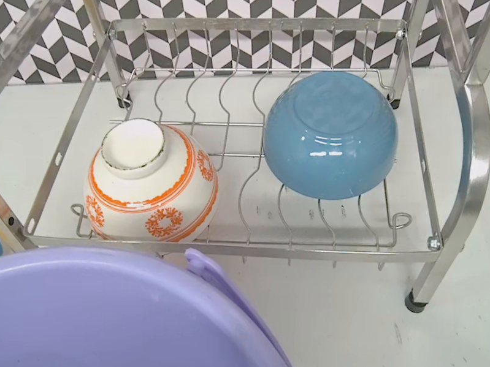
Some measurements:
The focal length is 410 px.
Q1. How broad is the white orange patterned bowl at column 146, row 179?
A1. 9.8 cm

